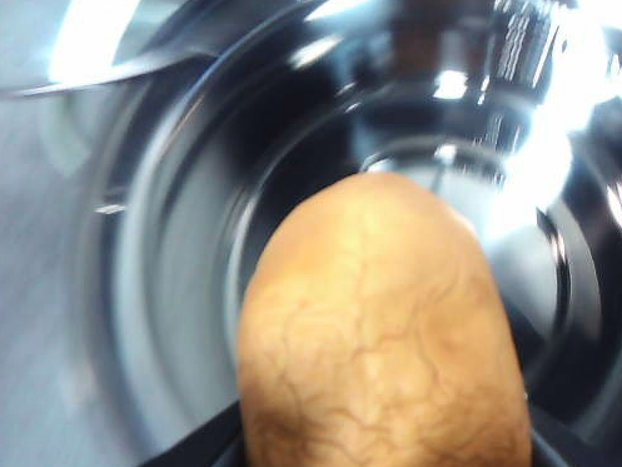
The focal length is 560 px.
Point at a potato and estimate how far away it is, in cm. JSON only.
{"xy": [383, 387], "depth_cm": 8.3}
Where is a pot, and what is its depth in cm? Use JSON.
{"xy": [608, 244], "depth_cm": 26.2}
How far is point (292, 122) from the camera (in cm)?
27.3
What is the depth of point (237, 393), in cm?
24.6
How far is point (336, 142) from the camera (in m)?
0.285
